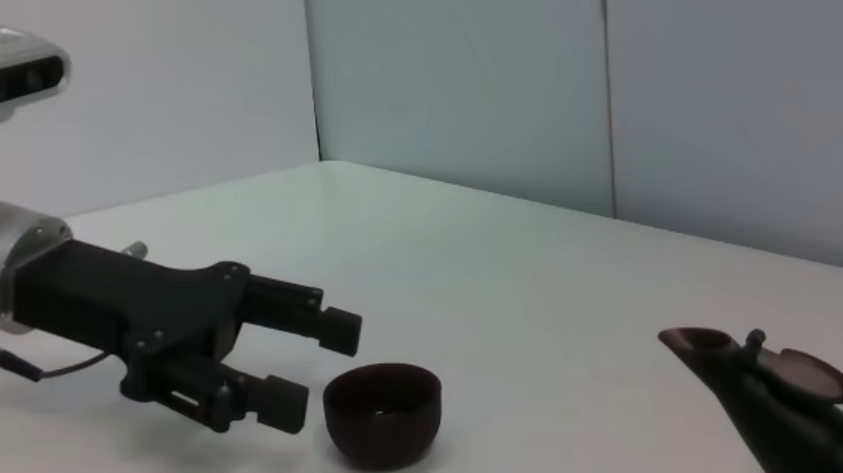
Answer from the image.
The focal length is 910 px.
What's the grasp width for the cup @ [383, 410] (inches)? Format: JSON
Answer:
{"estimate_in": 2}
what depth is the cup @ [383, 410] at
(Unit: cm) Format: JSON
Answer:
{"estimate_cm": 41}
